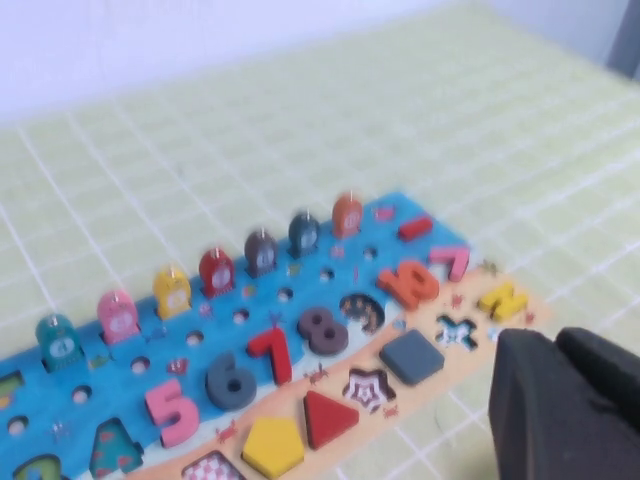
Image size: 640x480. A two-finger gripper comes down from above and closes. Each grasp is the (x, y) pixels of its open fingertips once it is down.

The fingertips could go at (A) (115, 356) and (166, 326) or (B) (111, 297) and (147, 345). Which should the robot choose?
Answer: B

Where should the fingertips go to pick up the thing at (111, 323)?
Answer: [[88, 317], [151, 336]]

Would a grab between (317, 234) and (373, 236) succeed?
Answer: No

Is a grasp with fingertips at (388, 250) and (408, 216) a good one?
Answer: No

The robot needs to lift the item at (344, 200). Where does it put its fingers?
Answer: [[319, 219], [374, 224]]

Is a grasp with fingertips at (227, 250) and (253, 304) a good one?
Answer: No

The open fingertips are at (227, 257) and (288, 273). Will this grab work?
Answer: Yes

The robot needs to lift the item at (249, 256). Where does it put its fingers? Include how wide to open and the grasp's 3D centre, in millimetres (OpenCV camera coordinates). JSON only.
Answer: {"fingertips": [[241, 251], [284, 262]], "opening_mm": 36, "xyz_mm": [-46, 8, 477]}

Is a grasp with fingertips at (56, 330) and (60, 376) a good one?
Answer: Yes

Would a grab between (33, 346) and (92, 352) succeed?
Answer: Yes

